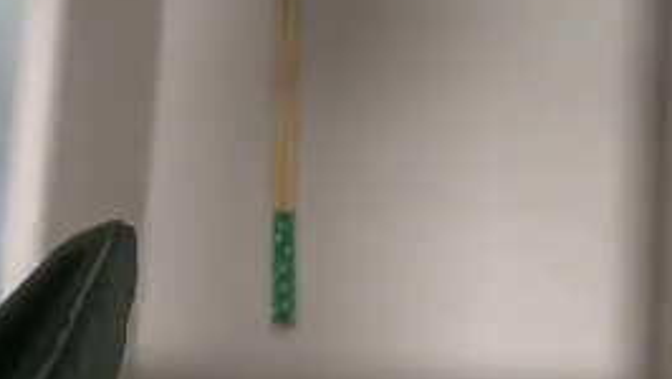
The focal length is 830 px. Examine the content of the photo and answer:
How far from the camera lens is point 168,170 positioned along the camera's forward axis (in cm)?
49.9

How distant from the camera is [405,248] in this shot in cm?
47.8

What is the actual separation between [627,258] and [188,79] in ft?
0.906

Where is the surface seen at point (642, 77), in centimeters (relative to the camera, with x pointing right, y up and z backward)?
(17.7, 6.4, -47.0)

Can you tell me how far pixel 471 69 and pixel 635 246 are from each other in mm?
139

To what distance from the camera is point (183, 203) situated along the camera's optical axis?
0.498 m

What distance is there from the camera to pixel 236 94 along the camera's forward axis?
1.642 ft

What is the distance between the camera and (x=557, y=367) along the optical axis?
1.502ft

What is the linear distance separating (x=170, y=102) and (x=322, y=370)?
0.181m

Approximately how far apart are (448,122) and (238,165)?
0.126 meters

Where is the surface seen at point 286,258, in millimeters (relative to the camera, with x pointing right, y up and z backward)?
(-28, -42, -487)

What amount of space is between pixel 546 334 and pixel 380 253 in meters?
0.107

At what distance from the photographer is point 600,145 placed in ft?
1.535

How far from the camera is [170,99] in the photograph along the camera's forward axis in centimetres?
50.1

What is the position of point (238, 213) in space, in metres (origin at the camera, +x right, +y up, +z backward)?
(-0.057, -0.015, -0.494)

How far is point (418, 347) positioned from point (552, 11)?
0.210 m

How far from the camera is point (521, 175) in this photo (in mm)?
473

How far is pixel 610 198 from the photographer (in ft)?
1.519
